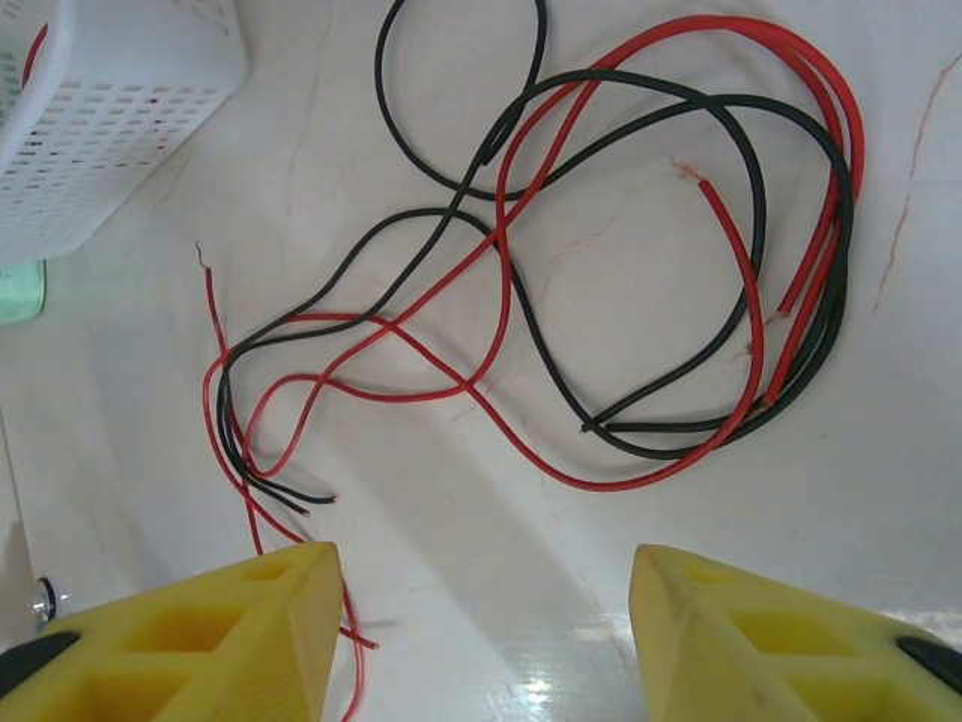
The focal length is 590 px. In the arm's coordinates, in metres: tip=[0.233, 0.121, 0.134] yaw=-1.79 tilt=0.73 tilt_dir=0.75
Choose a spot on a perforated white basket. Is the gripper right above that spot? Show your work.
Perforated white basket: pixel (128, 74)
Going straight down, the gripper lands at: (700, 445)
Gap right in the image ~ -0.232 m
Gap up in the image ~ 0.145 m
Image right, in the arm's axes = (cos(yaw), sin(yaw)) = (cos(-1.79), sin(-1.79)) = (-0.217, -0.976)
Image up, in the arm's axes = (-sin(yaw), cos(yaw)) = (0.976, -0.217)
Move = gap right * image right + gap up * image up = -0.232 * (-0.217, -0.976) + 0.145 * (0.976, -0.217) = (0.192, 0.195) m
Goal = tip + move = (0.233, 0.121) + (0.192, 0.195) = (0.425, 0.316) m
Length of the move = sqrt(0.192**2 + 0.195**2) = 0.274 m
Lined up (within 0.02 m)? 0.274 >= 0.02, so no
